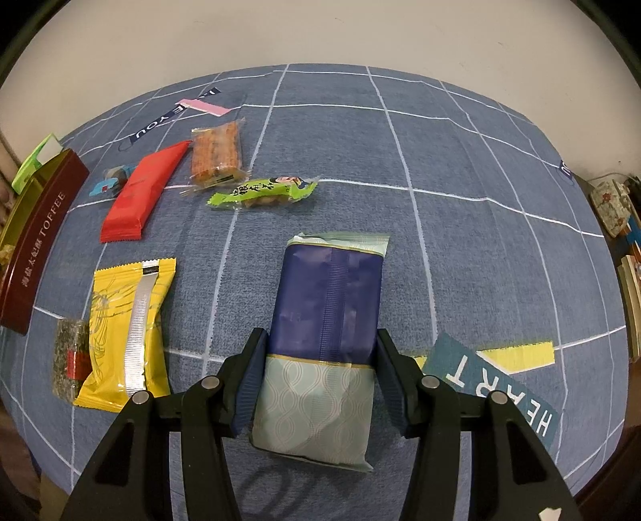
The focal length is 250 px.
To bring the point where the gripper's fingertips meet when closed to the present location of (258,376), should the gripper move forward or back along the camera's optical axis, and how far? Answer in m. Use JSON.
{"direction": "back", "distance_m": 0.034}

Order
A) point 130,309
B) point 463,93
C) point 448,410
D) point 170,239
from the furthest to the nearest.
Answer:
1. point 463,93
2. point 170,239
3. point 130,309
4. point 448,410

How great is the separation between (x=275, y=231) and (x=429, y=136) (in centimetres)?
18.4

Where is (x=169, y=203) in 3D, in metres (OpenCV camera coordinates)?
(-0.119, -0.055, 0.164)

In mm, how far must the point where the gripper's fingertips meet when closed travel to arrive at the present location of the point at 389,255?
65

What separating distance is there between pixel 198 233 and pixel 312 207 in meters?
0.080

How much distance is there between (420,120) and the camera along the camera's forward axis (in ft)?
0.705

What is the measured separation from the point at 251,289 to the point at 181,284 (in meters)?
0.047

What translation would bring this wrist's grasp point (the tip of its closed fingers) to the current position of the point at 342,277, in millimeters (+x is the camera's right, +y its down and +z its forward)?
(10, -34, -10)

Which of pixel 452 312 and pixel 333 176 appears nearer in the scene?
pixel 452 312

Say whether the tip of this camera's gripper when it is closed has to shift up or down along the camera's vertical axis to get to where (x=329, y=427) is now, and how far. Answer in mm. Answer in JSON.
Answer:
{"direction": "down", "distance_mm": 30}

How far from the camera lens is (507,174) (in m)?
0.188

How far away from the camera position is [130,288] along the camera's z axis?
0.117m

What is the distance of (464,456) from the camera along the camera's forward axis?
9.3 centimetres

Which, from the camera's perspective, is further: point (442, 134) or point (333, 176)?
point (442, 134)

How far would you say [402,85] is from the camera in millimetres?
258

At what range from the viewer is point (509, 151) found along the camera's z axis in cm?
20.9

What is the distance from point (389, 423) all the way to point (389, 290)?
0.073m

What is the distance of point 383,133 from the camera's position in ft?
0.657

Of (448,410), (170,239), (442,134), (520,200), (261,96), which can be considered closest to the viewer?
(448,410)

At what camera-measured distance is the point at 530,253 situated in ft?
0.485

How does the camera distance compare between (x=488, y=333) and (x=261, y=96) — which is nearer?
(x=488, y=333)

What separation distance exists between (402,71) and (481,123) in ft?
0.535

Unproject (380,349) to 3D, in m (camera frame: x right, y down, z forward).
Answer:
(0.027, 0.033, 0.101)

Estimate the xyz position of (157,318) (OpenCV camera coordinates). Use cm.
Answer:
(-8.8, 2.5, 11.2)

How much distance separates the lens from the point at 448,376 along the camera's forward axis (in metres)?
0.114

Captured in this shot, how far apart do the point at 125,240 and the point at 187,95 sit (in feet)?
0.880
